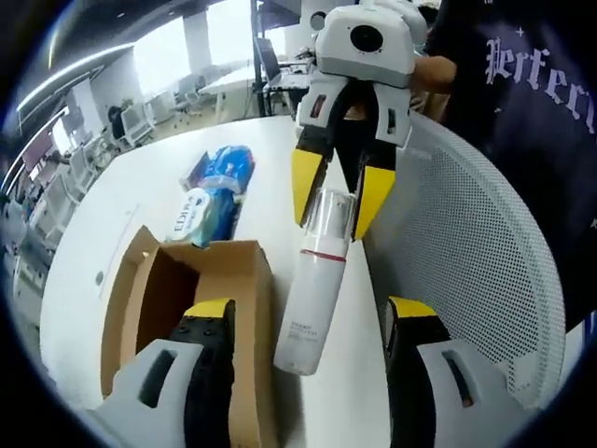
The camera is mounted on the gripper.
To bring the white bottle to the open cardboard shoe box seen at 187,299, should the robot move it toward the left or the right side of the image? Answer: left
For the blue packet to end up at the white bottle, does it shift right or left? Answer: right
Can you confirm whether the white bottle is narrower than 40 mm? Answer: yes
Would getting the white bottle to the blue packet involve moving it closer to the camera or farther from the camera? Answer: farther
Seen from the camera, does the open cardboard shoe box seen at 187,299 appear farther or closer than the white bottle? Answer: farther
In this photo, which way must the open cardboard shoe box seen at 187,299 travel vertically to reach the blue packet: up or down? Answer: up
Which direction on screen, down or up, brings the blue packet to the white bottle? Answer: down
